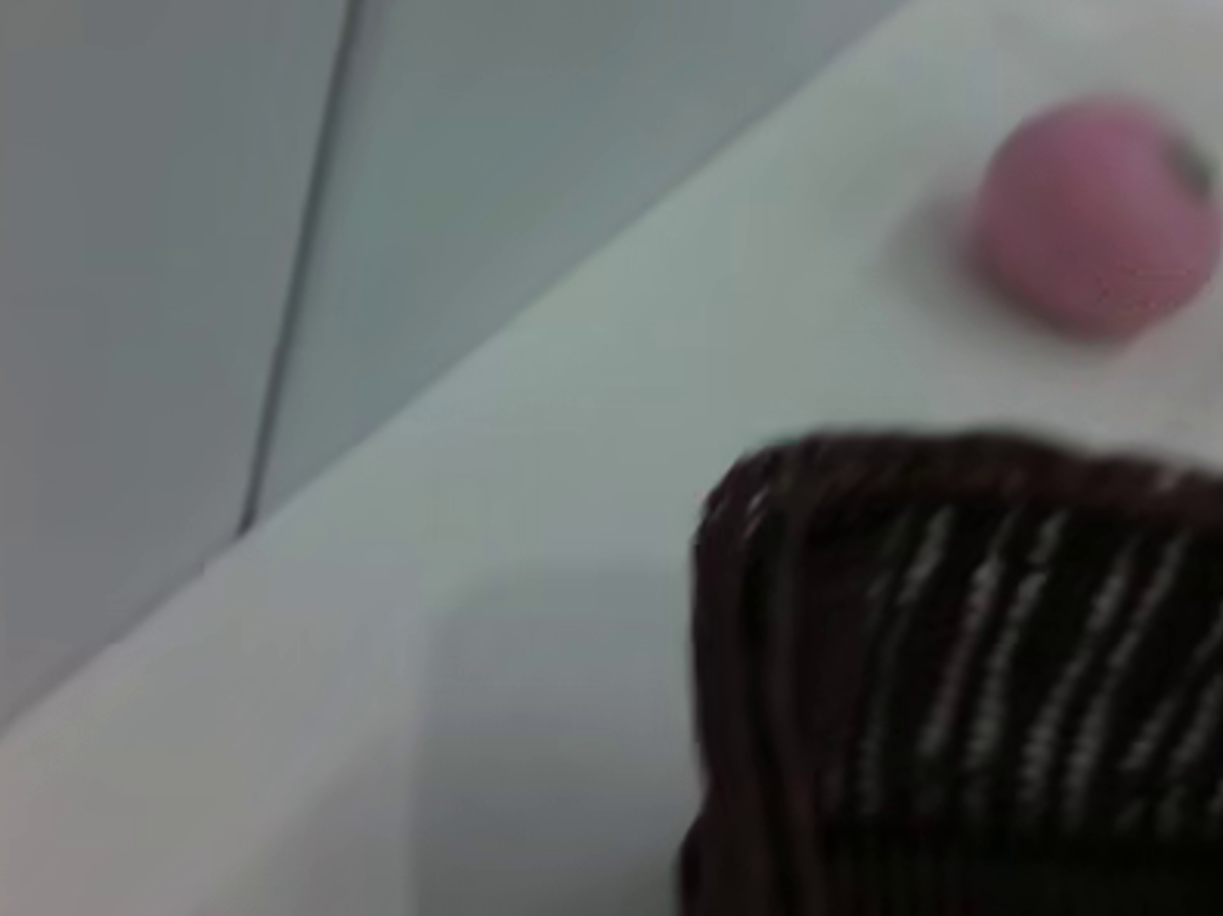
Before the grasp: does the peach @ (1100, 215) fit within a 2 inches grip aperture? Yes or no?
No.
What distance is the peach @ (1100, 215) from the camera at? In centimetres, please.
48.7 centimetres.
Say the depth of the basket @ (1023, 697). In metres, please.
0.385 metres.
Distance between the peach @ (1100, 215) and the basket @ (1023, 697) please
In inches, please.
6.0 inches.
